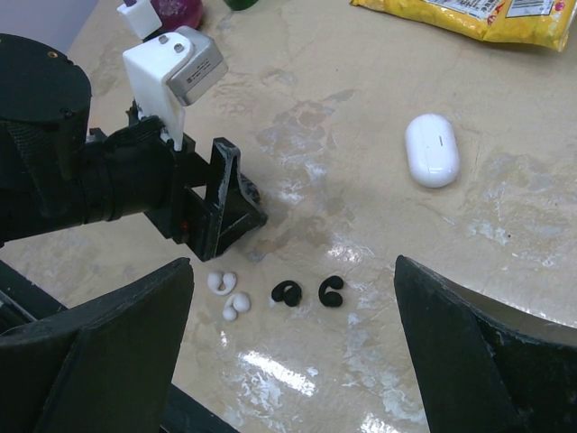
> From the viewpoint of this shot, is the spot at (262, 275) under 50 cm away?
Yes.
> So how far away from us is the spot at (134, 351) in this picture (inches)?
3.7 in.
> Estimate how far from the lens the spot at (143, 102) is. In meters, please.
0.243 m.
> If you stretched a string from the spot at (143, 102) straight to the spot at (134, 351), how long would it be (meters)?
0.199 m.
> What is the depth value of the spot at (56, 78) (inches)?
6.5 in.
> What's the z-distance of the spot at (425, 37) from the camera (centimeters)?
35.4 cm.
